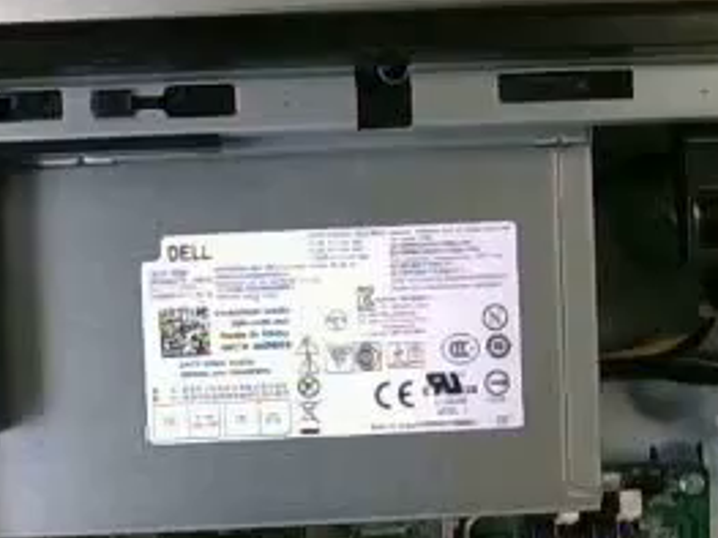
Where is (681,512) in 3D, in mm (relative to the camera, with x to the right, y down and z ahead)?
(110, 84, 383)

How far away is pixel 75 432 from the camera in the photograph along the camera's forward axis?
8.41 inches

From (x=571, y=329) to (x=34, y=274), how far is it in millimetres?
111

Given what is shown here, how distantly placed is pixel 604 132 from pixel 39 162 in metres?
0.116

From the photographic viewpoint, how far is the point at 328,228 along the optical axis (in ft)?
0.741

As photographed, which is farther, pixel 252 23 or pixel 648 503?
pixel 648 503

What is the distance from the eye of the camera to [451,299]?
22.9cm

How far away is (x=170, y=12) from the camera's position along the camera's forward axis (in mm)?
384

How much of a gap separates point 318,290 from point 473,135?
44 mm

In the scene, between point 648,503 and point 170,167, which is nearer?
point 170,167

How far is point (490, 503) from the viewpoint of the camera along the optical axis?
227 millimetres

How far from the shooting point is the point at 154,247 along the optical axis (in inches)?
8.65

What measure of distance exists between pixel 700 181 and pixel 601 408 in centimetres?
16.3

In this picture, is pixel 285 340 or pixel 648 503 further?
pixel 648 503

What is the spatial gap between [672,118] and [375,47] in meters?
0.062

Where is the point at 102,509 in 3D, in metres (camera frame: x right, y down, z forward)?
(-0.053, 0.049, 0.214)

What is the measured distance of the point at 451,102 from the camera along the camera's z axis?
0.728 ft

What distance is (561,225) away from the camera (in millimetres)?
234

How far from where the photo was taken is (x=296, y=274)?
22.4cm

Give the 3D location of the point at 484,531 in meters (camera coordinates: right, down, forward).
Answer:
(0.042, 0.090, 0.371)
